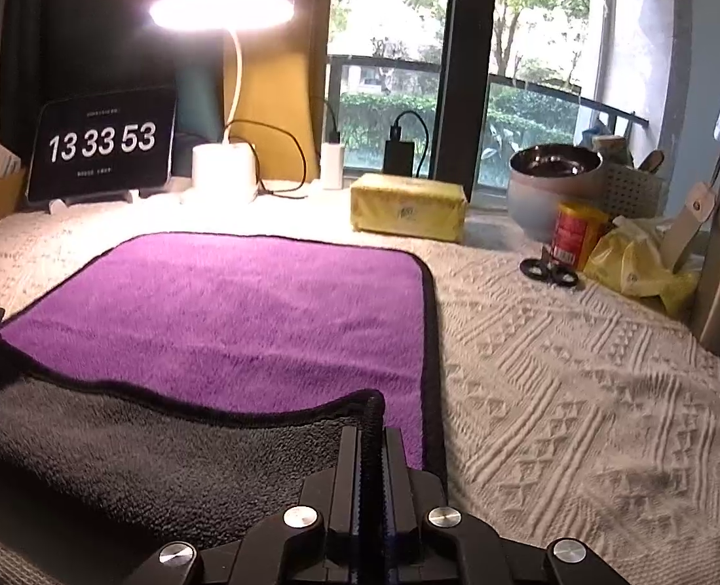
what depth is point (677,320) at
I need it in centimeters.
28.4 centimeters
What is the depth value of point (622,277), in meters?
0.322 meters
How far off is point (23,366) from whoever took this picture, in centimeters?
16.7 centimeters
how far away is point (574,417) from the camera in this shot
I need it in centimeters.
17.7 centimeters
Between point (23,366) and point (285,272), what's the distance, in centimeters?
19.9 centimeters
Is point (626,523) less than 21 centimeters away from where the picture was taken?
yep
